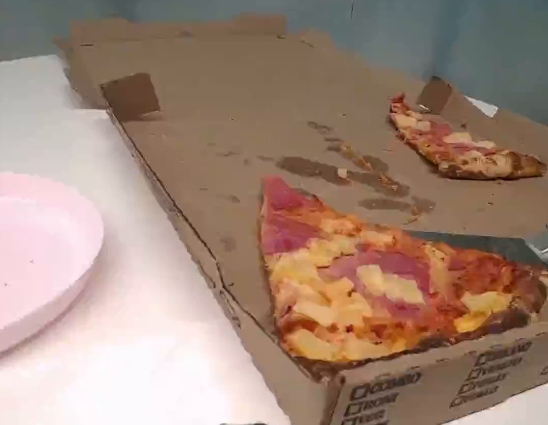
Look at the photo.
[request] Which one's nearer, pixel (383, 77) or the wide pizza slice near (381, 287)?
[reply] wide pizza slice near (381, 287)
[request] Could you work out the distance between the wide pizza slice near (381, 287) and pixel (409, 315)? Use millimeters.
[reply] 23
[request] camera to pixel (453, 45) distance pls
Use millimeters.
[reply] 1215
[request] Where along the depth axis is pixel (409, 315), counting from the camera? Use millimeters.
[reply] 240
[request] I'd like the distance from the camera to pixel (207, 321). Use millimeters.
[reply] 239
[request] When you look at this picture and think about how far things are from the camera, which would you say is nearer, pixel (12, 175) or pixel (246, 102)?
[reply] pixel (12, 175)
